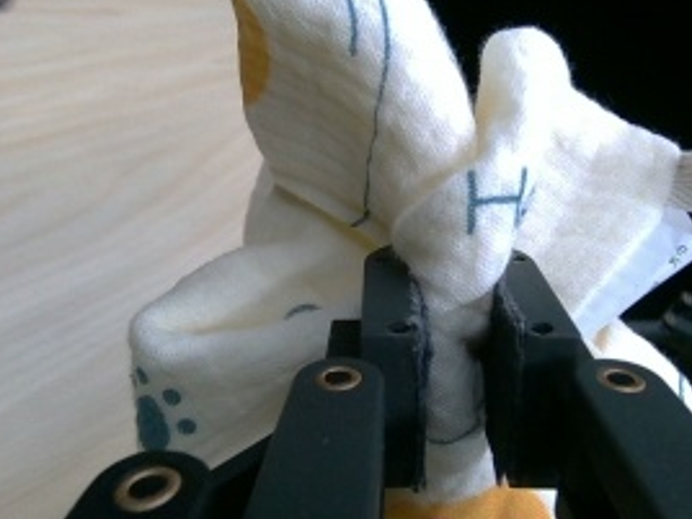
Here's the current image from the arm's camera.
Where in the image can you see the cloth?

(x=455, y=267)

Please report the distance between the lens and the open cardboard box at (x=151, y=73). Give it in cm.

I can't spot any open cardboard box.

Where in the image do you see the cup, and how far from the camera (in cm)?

I can't tell, because I don't see any cup.

